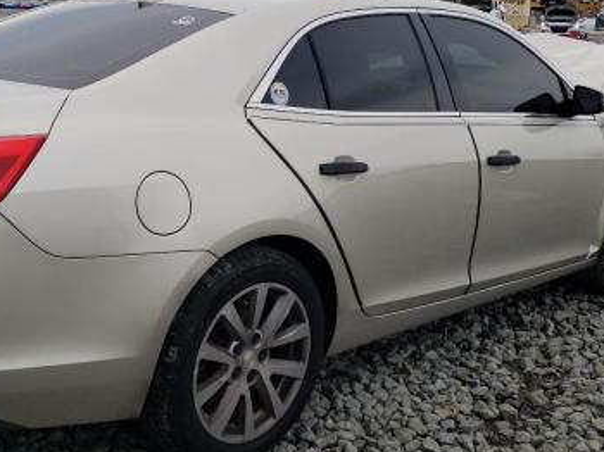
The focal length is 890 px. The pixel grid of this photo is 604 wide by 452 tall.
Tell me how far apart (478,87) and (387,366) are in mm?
1240

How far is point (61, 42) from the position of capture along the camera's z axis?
3081mm

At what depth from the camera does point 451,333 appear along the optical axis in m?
4.21

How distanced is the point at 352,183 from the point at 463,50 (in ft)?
3.51

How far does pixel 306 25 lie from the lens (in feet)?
10.3

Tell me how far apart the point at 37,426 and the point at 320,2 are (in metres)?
1.81

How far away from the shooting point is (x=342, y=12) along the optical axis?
131 inches

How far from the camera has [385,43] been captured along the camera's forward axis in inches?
135

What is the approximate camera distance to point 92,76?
2.67m

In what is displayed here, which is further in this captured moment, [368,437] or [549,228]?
[549,228]

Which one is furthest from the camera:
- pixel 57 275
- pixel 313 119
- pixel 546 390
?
pixel 546 390

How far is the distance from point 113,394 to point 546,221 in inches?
89.2

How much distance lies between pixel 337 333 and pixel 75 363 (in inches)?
42.3

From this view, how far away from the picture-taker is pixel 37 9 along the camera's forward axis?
3.67 m

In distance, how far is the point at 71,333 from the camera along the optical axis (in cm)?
239

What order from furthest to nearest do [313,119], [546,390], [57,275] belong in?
[546,390] > [313,119] > [57,275]

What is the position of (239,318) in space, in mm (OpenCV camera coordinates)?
(-196, 287, 2756)

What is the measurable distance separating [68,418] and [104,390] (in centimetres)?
13

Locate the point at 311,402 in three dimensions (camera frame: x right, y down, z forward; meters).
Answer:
(0.04, 0.69, 3.45)

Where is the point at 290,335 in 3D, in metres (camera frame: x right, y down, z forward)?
(-0.04, 0.36, 2.93)

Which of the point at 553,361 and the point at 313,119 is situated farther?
the point at 553,361

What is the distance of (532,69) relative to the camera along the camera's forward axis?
13.5 feet

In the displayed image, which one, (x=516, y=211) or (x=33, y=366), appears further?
(x=516, y=211)
